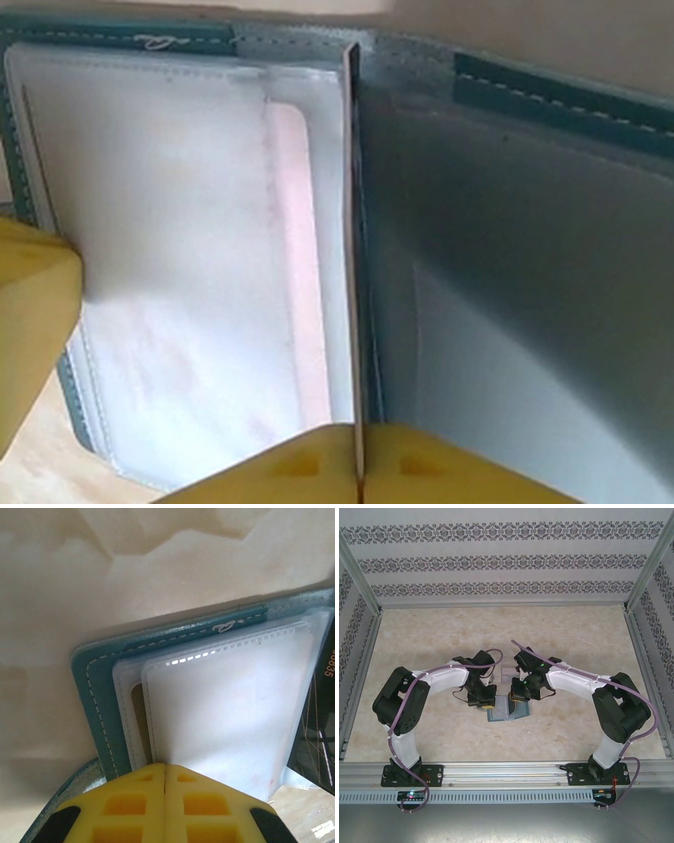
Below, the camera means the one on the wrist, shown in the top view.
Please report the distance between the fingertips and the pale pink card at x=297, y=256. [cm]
Roughly 4.4 centimeters.
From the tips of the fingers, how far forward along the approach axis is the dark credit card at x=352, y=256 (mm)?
Estimated 36 millimeters.
